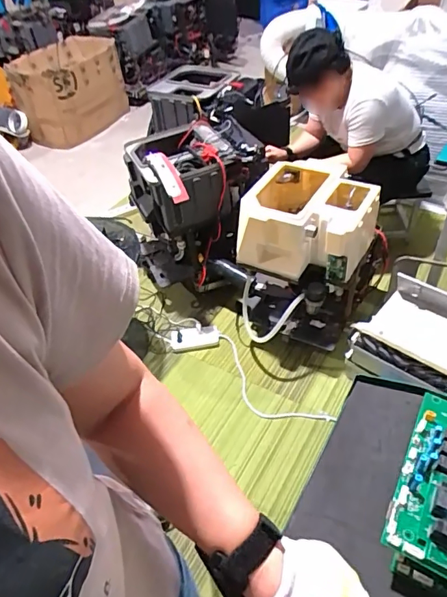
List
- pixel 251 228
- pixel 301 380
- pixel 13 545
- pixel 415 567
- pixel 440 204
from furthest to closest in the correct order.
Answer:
pixel 440 204, pixel 301 380, pixel 251 228, pixel 415 567, pixel 13 545

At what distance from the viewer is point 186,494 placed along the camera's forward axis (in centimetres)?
37.7

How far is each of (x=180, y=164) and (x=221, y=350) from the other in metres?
0.712

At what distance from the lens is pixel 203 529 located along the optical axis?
1.239 feet

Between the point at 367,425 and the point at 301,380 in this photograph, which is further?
the point at 301,380

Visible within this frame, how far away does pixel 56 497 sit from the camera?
21.8cm

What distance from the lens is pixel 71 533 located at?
0.724 ft

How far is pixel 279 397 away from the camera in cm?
158.3

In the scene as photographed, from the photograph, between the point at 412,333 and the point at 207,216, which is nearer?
the point at 412,333

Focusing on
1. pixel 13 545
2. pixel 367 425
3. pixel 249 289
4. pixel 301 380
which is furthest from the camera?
pixel 249 289

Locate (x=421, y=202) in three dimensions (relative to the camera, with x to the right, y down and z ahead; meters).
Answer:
(0.940, -0.456, 2.161)

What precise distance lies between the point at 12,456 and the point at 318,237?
1266mm

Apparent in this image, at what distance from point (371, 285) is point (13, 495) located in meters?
1.757

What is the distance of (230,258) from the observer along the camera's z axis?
1.826 meters

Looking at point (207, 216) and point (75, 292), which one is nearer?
point (75, 292)

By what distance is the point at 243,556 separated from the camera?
1.210ft

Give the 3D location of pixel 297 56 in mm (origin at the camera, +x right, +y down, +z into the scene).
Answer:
(260, -844, 1590)

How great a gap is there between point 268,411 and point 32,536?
138.0cm

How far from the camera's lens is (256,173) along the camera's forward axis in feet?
5.543

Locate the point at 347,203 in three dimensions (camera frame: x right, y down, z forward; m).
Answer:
(0.399, -0.305, 1.465)

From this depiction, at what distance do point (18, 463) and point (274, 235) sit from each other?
1274mm

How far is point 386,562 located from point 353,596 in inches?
4.79

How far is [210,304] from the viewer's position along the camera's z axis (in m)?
1.931
